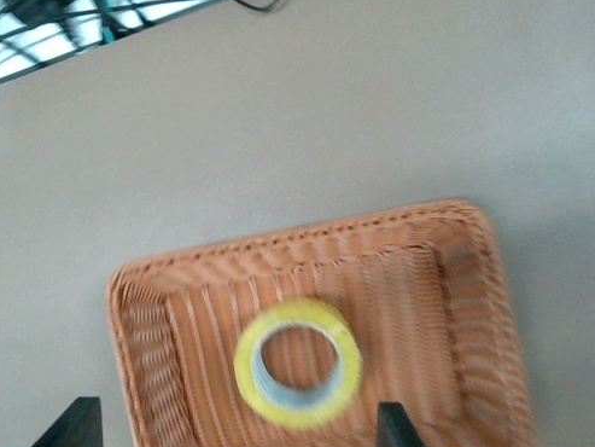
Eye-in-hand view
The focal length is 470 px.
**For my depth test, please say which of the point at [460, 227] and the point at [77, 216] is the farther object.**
the point at [77, 216]

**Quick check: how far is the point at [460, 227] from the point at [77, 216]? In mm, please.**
approx. 378 mm

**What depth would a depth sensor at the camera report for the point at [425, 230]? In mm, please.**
approx. 426 mm

